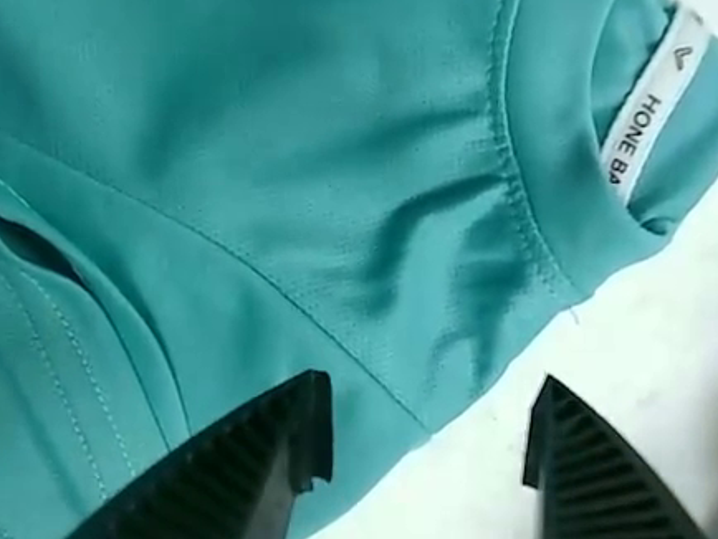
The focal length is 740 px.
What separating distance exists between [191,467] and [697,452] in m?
0.157

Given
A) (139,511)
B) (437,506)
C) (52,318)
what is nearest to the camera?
(139,511)

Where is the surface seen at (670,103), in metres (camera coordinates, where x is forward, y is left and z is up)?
(0.162, -0.068, 0.036)

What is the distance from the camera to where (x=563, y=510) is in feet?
0.300

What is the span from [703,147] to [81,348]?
0.144 metres

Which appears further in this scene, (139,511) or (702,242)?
(702,242)

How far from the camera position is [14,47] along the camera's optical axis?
0.162 meters

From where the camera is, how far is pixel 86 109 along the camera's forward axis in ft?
0.540

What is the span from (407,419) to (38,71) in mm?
115

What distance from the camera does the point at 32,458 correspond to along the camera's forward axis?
0.167 m

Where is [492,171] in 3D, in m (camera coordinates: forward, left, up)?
(0.171, -0.030, 0.023)

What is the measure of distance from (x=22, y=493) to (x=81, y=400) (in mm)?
25

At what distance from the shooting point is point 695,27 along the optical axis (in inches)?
6.38

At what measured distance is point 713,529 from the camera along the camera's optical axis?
20.5 centimetres

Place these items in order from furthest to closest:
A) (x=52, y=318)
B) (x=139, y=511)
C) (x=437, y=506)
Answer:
(x=437, y=506)
(x=52, y=318)
(x=139, y=511)

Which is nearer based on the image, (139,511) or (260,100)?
(139,511)

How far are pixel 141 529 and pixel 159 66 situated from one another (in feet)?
0.361

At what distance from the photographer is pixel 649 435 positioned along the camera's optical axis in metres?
0.200

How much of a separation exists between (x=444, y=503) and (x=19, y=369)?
0.350 ft

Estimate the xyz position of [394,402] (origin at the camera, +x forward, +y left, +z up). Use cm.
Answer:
(18.3, -0.9, -3.3)

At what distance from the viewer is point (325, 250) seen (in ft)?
0.567

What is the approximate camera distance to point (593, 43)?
0.160m

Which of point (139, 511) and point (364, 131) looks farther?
point (364, 131)
